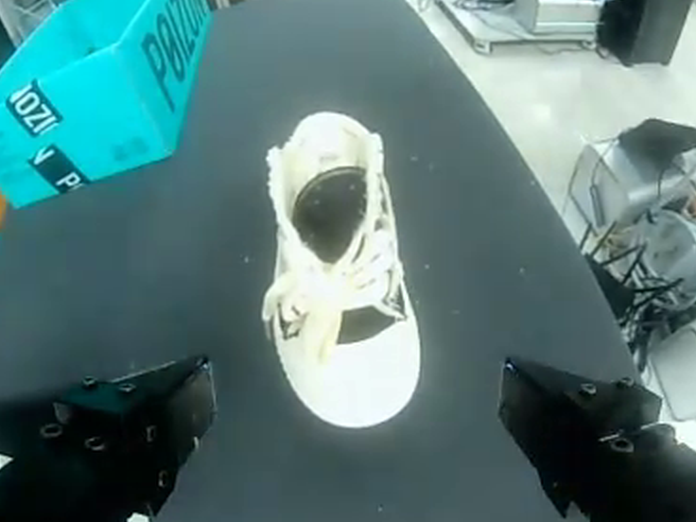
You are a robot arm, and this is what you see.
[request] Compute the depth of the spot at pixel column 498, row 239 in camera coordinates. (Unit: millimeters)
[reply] I'd say 327 millimeters.
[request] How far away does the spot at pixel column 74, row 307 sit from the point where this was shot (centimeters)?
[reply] About 33.1 centimeters.
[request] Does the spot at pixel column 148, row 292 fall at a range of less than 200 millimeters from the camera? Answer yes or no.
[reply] no
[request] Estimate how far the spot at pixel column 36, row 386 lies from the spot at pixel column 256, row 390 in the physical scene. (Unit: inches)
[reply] Roughly 9.3 inches.
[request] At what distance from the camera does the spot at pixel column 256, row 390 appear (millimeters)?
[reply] Approximately 283 millimeters.
